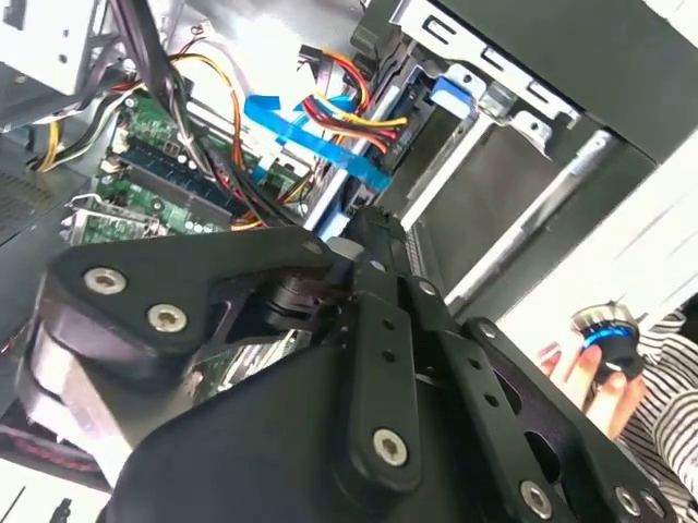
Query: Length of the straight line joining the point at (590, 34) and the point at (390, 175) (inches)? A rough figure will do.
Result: Approximately 4 in.
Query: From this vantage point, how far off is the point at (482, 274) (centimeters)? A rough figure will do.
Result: Approximately 21 cm.
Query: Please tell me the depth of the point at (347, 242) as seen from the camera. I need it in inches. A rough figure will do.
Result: Approximately 5 in.
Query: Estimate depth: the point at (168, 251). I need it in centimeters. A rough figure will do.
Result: Approximately 8 cm.
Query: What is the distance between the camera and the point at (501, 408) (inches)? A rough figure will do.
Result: Approximately 3 in.
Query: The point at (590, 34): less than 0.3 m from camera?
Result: Yes.
